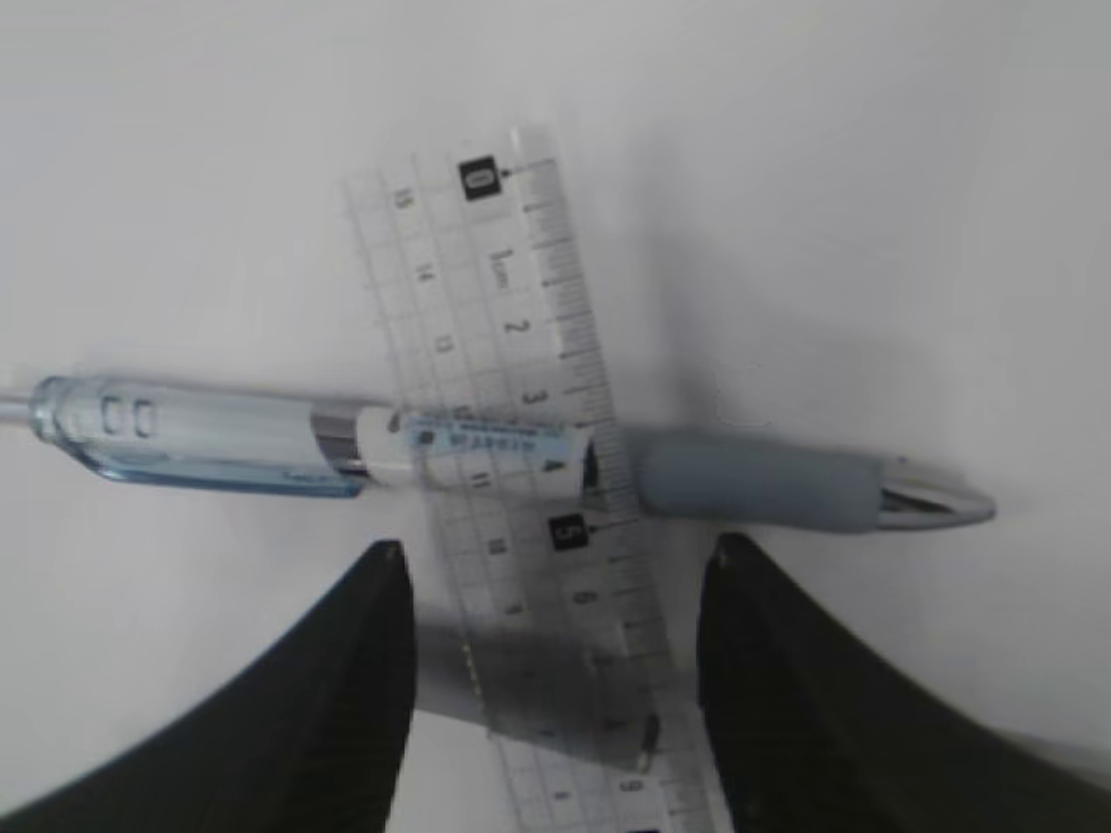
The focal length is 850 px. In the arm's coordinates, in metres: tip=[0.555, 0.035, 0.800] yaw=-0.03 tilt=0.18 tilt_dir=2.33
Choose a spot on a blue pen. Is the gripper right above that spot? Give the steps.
Blue pen: at (486, 460)
Where the gripper would land: (555, 544)
Gap right in the image ≈ -0.009 m
Gap up in the image ≈ 0.015 m
Image right, in the arm's axes = (cos(yaw), sin(yaw)) = (cos(-0.03), sin(-0.03)) = (1.000, -0.030)
Image up, in the arm's axes = (-sin(yaw), cos(yaw)) = (0.030, 1.000)
Move = gap right × image right + gap up × image up = -0.009 × (1.000, -0.030) + 0.015 × (0.030, 1.000) = (-0.009, 0.015) m
New position = tip + move = (0.555, 0.035) + (-0.009, 0.015) = (0.546, 0.050) m
Length of the move = √((-0.009)² + 0.015²) = 0.017 m
Lined up (within 0.02 m)? 0.017 < 0.02, so yes
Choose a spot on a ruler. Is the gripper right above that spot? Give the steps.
Ruler: at (519, 467)
Where the gripper would land: (555, 544)
Gap right in the image ≈ -0.004 m
Gap up in the image ≈ 0.014 m
Image right, in the arm's axes = (cos(yaw), sin(yaw)) = (cos(-0.03), sin(-0.03)) = (1.000, -0.030)
Image up, in the arm's axes = (-sin(yaw), cos(yaw)) = (0.030, 1.000)
Move = gap right × image right + gap up × image up = -0.004 × (1.000, -0.030) + 0.014 × (0.030, 1.000) = (-0.004, 0.014) m
New position = tip + move = (0.555, 0.035) + (-0.004, 0.014) = (0.551, 0.049) m
Length of the move = √((-0.004)² + 0.014²) = 0.015 m
Lined up (within 0.02 m)? 0.015 < 0.02, so yes
